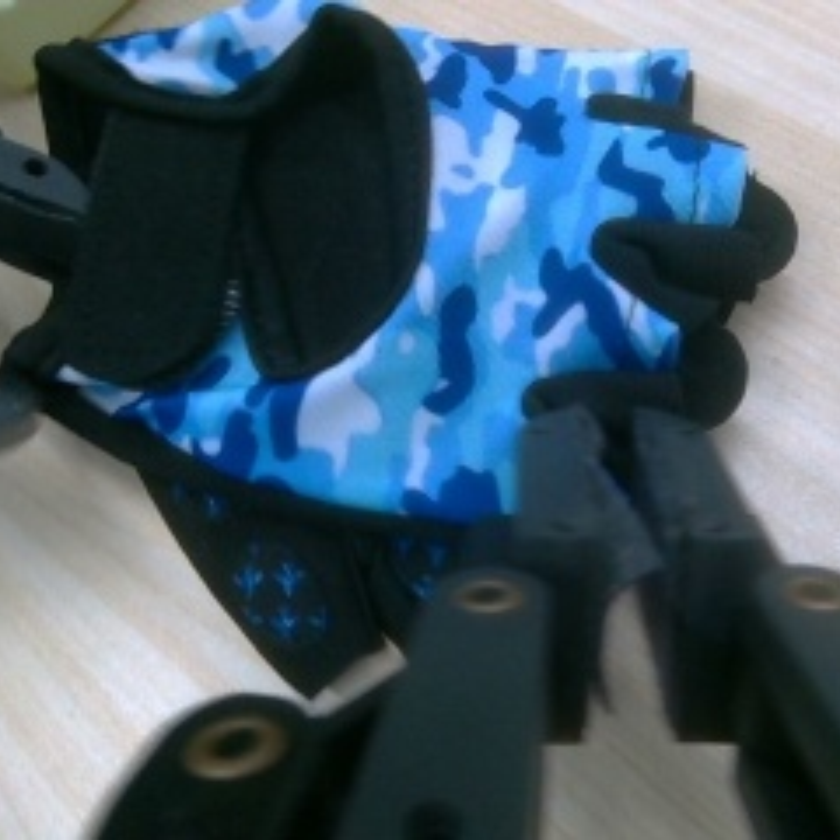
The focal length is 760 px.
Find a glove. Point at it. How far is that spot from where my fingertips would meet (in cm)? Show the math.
Where the fingertips would meet: at (593, 478), depth ≈ 11.2 cm
Glove: at (428, 236), depth ≈ 11.1 cm
Ahead = object depth - fingertip depth = 11.1 - 11.2 = -0.1 cm
Right of the fingertips ≈ -2.4 cm
Down from the fingertips ≈ -3.5 cm
Distance = √(ahead² + right² + down²) = √((-0.1)² + (-2.4)² + (-3.5)²) = 4.2 cm
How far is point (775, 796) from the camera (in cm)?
6.3
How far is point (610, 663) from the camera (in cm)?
10.0
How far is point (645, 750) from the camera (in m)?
0.104
